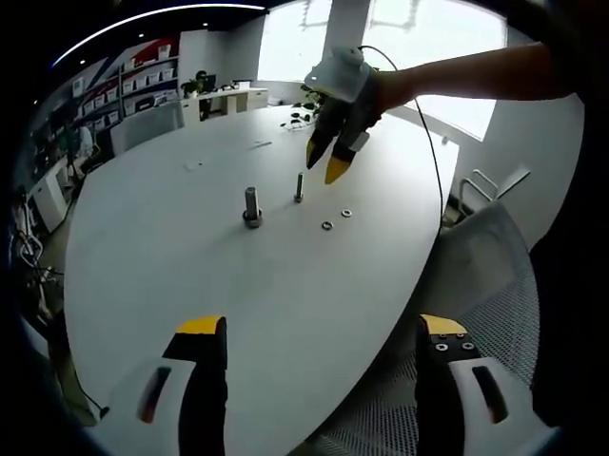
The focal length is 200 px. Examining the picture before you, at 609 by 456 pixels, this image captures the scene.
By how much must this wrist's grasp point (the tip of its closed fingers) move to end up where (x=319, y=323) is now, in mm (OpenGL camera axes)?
(1, -51, -111)

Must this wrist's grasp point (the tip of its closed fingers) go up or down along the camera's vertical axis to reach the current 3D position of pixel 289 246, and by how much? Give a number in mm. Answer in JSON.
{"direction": "up", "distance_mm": 37}

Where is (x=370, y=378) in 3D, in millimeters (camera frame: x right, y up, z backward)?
(62, -167, -180)

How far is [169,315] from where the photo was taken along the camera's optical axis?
195 millimetres

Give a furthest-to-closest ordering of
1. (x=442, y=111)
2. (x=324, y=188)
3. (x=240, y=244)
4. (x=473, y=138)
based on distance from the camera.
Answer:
1. (x=442, y=111)
2. (x=473, y=138)
3. (x=324, y=188)
4. (x=240, y=244)

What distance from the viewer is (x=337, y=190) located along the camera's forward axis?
44.6cm

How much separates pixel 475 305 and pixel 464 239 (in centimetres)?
15.2

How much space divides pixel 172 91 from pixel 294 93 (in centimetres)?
293.5

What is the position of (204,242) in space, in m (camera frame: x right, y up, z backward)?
(-0.181, -0.016, -0.292)

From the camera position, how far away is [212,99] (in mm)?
2609

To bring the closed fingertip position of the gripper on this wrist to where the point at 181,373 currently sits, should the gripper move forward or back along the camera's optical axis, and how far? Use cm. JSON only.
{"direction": "back", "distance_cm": 6.4}

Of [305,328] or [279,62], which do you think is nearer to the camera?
[305,328]

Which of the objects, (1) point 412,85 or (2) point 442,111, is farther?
(2) point 442,111

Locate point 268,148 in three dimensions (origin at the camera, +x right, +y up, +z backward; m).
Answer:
(-0.149, 0.268, -0.590)

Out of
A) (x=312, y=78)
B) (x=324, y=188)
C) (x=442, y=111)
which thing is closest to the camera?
(x=312, y=78)

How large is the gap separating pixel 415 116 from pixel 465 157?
81.6cm

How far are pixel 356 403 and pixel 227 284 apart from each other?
21.8 cm

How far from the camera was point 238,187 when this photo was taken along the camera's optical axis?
0.41 meters

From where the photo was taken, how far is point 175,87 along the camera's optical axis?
287.5cm

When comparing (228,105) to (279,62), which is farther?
(279,62)

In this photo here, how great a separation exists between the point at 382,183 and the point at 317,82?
0.36 meters

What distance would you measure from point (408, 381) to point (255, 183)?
45.5 centimetres

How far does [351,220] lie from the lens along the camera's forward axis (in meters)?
0.37

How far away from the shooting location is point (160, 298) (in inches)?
8.17

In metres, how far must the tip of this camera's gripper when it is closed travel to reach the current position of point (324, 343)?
0.12

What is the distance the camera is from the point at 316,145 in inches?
11.87

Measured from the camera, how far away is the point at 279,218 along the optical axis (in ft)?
1.17
